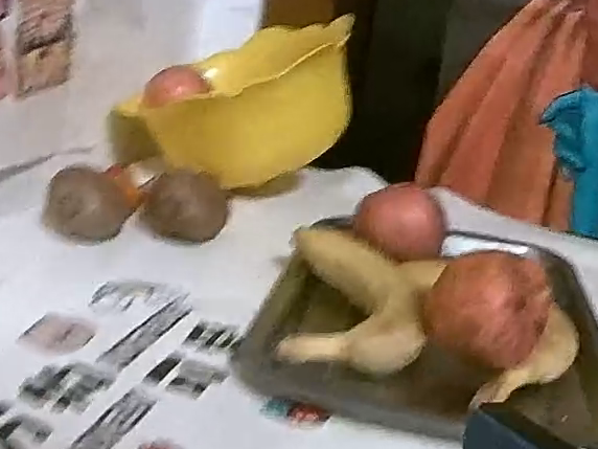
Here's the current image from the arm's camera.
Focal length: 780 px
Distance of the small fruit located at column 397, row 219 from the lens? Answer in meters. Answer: 0.519 m
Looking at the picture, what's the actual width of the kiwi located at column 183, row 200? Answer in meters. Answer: 0.058 m
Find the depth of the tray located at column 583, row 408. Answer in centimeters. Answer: 36.1 cm
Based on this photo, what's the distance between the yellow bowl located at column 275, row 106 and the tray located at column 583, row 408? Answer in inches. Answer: 13.1 in
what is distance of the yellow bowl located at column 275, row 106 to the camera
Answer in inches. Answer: 23.5 in
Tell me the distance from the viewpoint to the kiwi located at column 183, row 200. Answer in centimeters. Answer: 52.4 cm
